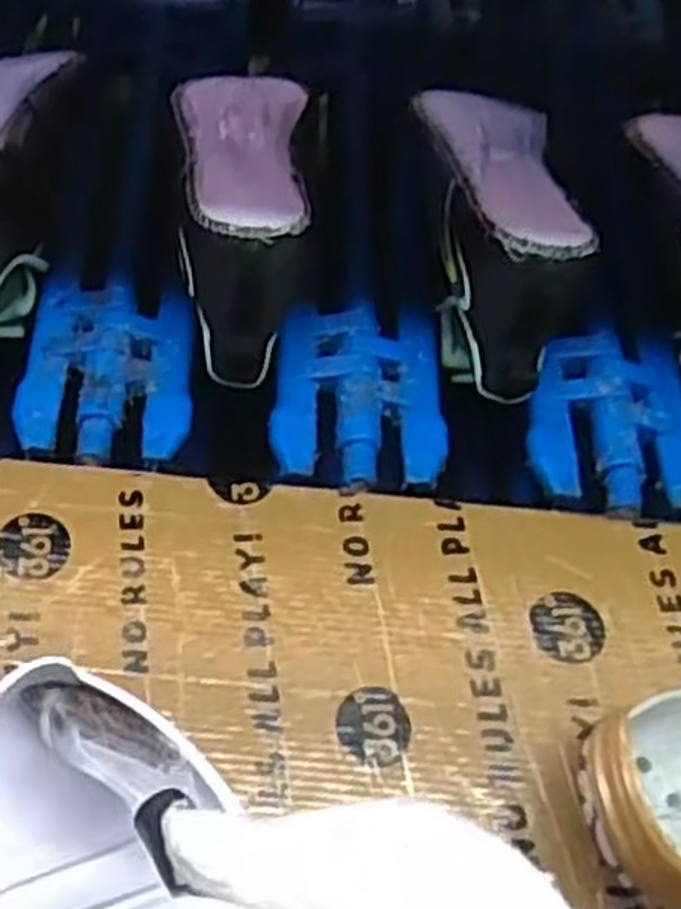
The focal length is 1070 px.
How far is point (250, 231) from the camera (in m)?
0.560
